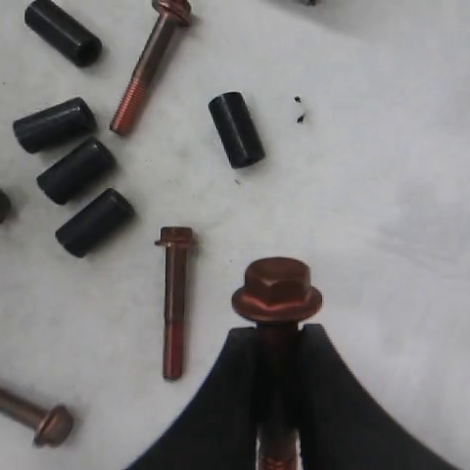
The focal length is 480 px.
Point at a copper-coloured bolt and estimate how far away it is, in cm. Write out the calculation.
Pixel: (176, 239)
Edge pixels: (163, 377), (175, 227)
Size in the image = sqrt((175 - 163)^2 + (377 - 227)^2) = 150 px
Real size ≈ 6.6 cm
Distance = focal length * real size / size in the image = 480 * 6.6 / 150 = 21.1 cm
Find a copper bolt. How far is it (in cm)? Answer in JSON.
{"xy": [276, 298], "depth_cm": 9.3}
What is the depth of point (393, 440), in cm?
7.2
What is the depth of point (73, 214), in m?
0.213
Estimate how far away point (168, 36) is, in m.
0.206
